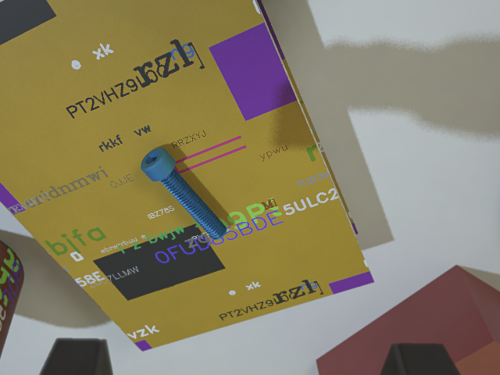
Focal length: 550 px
**Question:** The book at (91, 130) right of the gripper?
**Answer:** No.

**Question:** Is the bolt at (171, 178) positioned less than 7.1cm from the arm's fingertips?
**Answer:** No.

**Question:** Within 2cm, is the end effector aimed at the spot at (315, 23)?
**Answer:** No.

**Question:** Along the approach direction, how far is the spot at (240, 246) past the fingertips?
**Answer:** 11.7cm.

